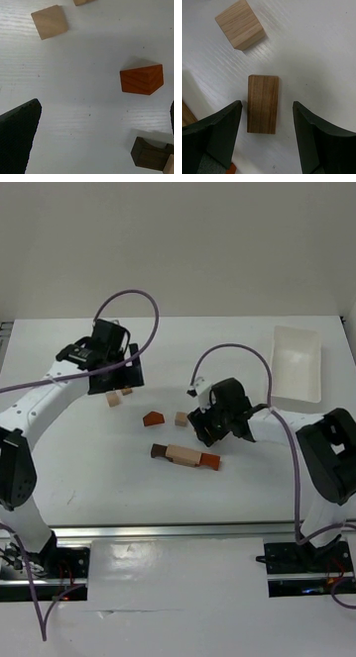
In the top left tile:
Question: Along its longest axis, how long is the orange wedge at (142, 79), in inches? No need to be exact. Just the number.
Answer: 2

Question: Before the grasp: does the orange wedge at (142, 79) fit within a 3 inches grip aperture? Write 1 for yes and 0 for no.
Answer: 1

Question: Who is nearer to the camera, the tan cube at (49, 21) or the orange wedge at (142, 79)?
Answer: tan cube

